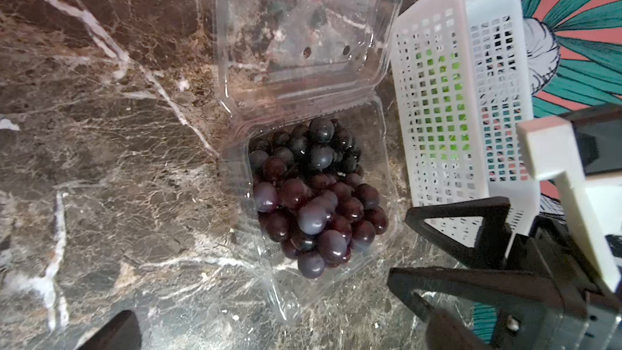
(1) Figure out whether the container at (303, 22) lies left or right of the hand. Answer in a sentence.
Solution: Compared with the jaws, the container at (303, 22) is off to the right.
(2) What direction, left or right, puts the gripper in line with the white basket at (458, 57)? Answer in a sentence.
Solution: Compared with the jaws, the white basket at (458, 57) is off to the right.
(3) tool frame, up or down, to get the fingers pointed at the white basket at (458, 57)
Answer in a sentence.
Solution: In the tool frame, the vertical direction toward the white basket at (458, 57) is up.
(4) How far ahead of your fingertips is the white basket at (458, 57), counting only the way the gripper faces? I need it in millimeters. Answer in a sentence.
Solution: The gripper's remaining advance to be level with the white basket at (458, 57) is 260 millimeters.
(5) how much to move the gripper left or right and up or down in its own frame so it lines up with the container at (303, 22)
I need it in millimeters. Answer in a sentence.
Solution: To line the gripper up with the container at (303, 22) in its own frame, it should move 24 millimeters to the right and 68 millimeters up.
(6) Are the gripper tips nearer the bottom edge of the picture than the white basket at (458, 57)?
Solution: Yes.
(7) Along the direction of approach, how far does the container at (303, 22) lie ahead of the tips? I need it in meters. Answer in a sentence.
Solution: The remaining forward travel before the fingers are even with the container at (303, 22) is 0.261 meters.
